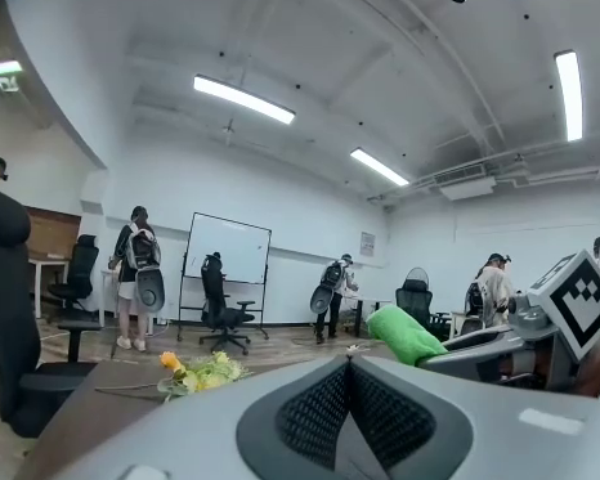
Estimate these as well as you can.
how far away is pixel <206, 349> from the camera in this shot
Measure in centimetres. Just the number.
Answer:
210.4
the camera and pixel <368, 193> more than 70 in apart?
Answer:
yes
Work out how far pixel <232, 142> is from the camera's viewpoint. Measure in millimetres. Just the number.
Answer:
3275
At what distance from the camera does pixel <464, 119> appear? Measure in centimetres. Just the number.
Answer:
181.8
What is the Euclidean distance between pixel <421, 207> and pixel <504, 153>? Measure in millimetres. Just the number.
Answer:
2243
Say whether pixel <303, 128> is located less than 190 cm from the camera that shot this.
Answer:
no
